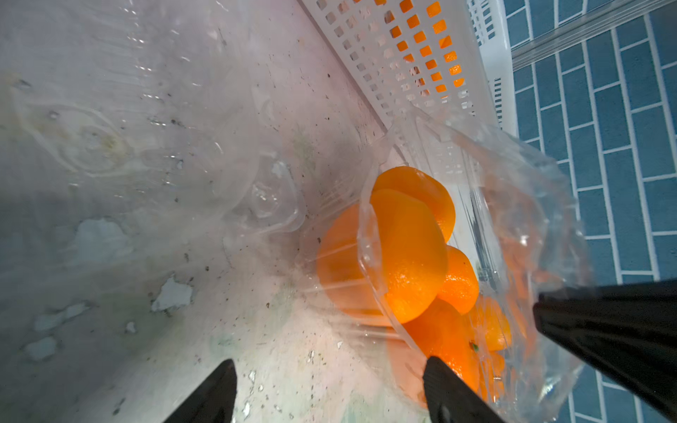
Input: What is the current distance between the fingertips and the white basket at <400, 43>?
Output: 21 centimeters away.
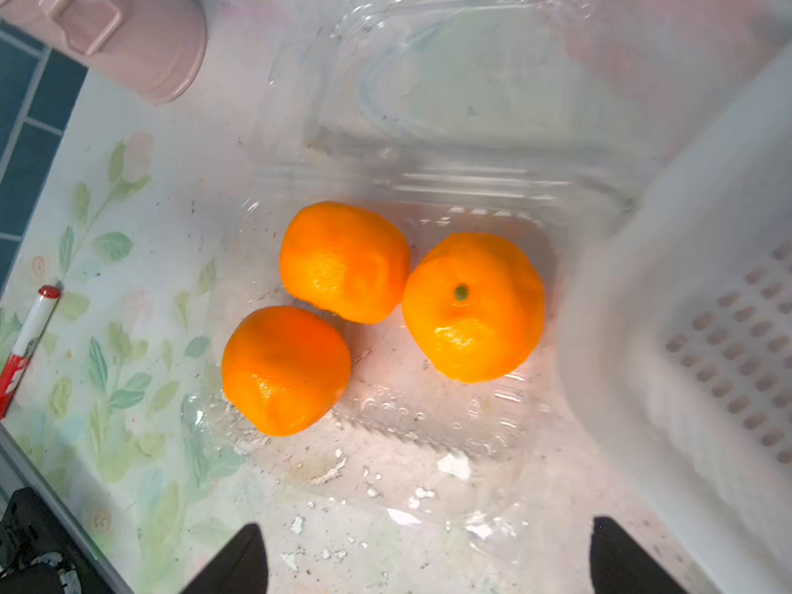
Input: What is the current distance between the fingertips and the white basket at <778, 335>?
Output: 22 centimeters away.
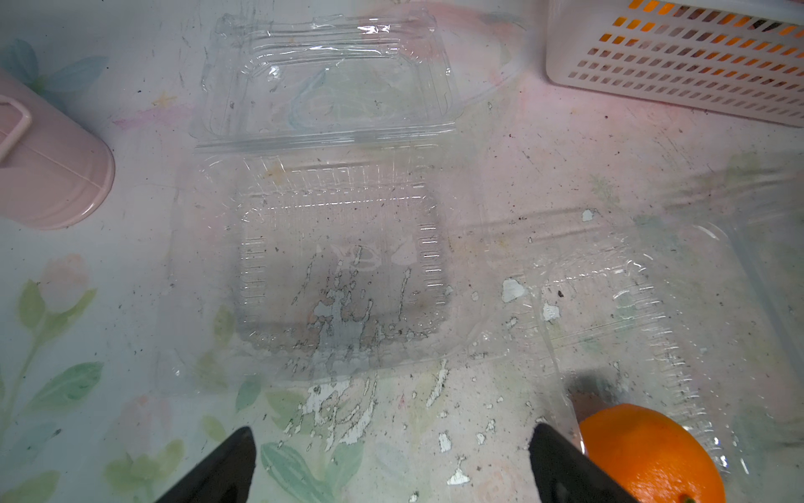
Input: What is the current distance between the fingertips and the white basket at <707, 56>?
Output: 36 centimeters away.
